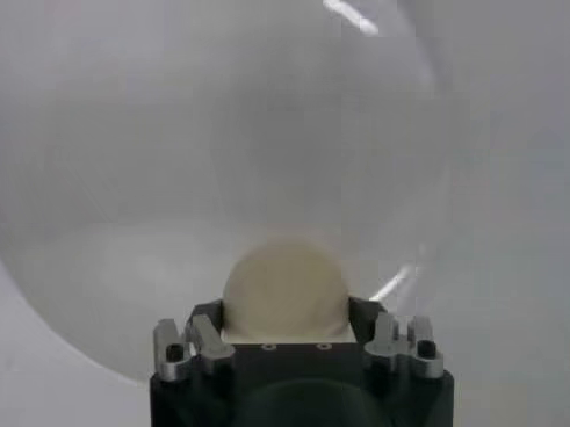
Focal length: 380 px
distance camera the surface at [117, 105]
Report lengths in m. Format: JSON
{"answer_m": 0.241}
Figure out the depth difference between the surface at [445, 72] and the closer surface at [134, 188]
Report lengths in m. Format: JSON
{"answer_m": 0.040}
Guess how far the surface at [496, 261] is from the lens. Report lengths in m. Format: JSON
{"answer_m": 0.315}
I'd like the distance from the camera to the surface at [426, 236]. Report lengths in m. Format: JSON
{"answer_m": 0.292}
How far off is the surface at [563, 52] from whoever took this picture? Report lengths in m. Format: JSON
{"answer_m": 0.308}
How far off is the surface at [503, 236] from whoever took this picture? Report lengths in m. Format: JSON
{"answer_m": 0.314}
Find the distance between the surface at [426, 236] and the surface at [503, 236]. Report lengths in m. Format: JSON
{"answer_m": 0.073}
